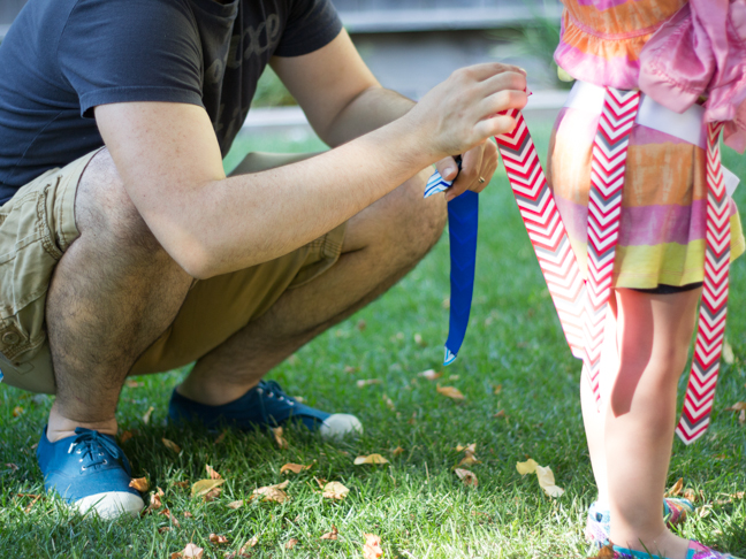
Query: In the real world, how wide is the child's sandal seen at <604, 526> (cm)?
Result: 5.2 cm
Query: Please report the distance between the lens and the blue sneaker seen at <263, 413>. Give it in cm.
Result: 179.0 cm
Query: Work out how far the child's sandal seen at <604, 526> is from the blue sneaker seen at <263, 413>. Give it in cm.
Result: 62.6 cm
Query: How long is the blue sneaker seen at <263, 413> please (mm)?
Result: 306 mm
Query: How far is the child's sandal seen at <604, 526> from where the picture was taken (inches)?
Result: 54.1 in
